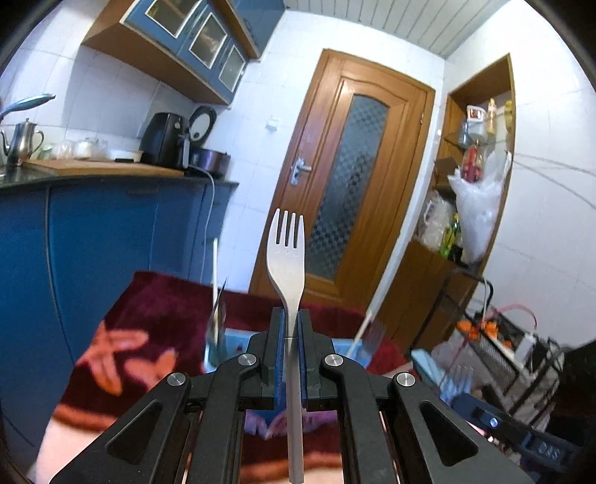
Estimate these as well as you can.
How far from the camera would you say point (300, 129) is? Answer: About 1.32 m.
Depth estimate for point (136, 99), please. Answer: About 0.80 m.
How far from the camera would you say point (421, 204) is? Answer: About 1.29 m.
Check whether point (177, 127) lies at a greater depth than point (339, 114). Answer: Nope.
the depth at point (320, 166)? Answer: About 1.37 m.
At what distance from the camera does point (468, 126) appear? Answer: About 0.92 m.
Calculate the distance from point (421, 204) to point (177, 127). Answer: About 1.47 m.
